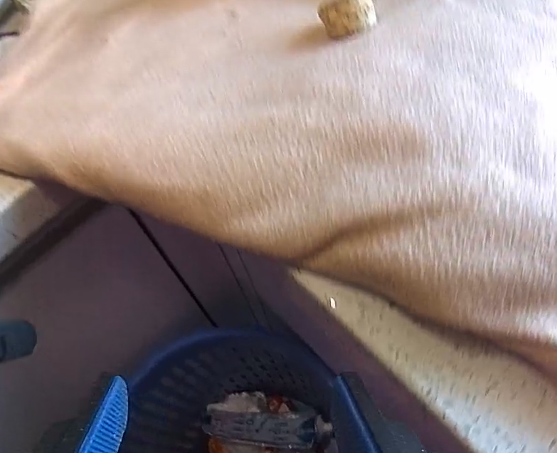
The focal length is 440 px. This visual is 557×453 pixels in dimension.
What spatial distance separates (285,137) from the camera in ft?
0.597

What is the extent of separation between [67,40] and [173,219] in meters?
0.223

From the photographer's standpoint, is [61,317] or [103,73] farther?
[61,317]

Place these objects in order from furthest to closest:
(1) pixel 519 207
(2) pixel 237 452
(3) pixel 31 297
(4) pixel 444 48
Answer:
(2) pixel 237 452 > (3) pixel 31 297 > (4) pixel 444 48 > (1) pixel 519 207

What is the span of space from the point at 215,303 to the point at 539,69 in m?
0.410

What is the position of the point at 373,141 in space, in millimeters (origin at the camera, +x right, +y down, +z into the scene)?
(38, -34, 169)

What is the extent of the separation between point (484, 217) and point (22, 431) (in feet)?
1.561

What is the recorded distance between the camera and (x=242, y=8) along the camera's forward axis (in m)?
0.277

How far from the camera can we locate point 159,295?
0.417 meters

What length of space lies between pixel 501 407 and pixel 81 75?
0.293 m

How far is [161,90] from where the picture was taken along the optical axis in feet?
0.752

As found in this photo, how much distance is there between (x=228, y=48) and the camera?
247 millimetres

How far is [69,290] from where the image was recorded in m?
0.330

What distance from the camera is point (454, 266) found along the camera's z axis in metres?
0.134

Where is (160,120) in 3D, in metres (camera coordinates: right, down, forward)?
(-0.058, -0.055, 0.212)

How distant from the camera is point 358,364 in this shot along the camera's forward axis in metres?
0.165

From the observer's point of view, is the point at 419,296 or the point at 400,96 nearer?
the point at 419,296

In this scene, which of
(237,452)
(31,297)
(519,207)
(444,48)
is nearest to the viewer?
(519,207)

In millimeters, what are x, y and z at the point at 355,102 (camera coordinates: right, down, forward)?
(33, -53, 181)

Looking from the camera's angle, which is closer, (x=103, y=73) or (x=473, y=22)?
(x=473, y=22)

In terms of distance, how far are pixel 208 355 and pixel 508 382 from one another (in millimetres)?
366

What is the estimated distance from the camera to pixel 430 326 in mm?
149

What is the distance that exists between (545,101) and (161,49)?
222 millimetres
